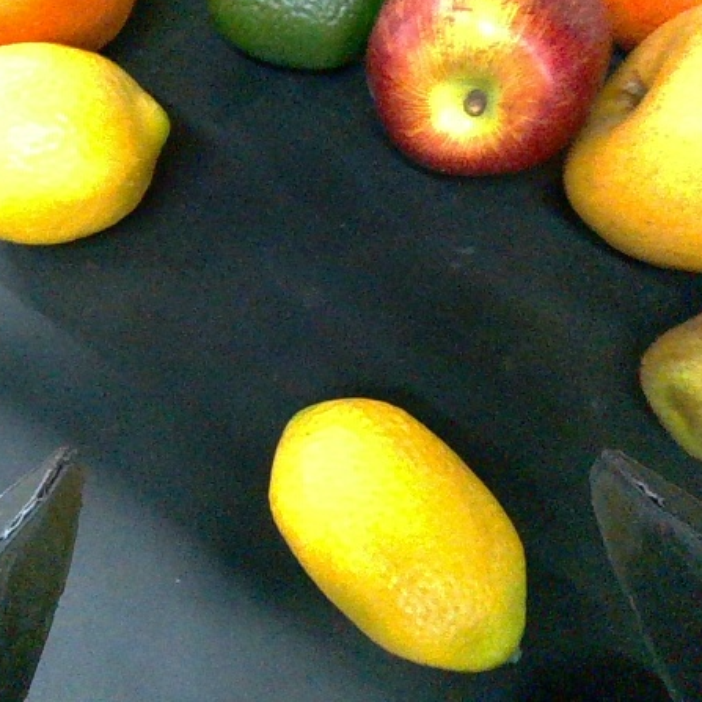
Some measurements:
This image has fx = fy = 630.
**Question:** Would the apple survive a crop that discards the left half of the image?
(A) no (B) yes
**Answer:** B

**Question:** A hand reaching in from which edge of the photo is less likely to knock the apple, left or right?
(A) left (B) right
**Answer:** A

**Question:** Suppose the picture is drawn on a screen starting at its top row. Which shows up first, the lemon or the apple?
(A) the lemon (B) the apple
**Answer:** B

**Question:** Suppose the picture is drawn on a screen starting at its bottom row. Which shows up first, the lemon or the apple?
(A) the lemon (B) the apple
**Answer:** A

